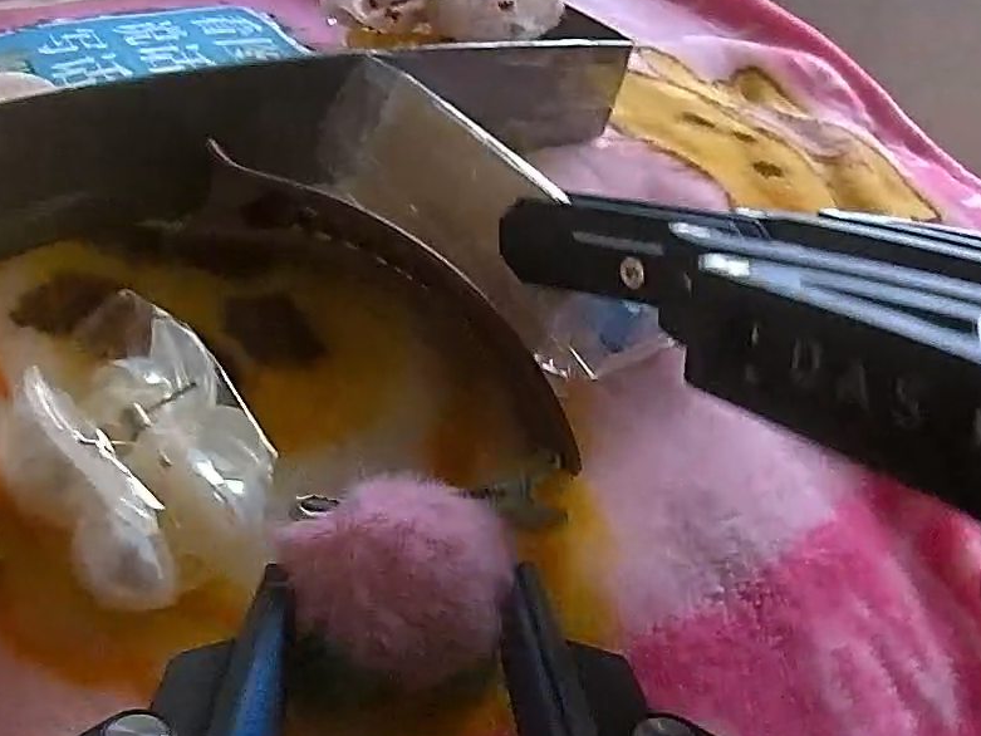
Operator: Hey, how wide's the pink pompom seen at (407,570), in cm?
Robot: 3 centimetres
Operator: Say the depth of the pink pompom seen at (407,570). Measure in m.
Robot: 0.11 metres
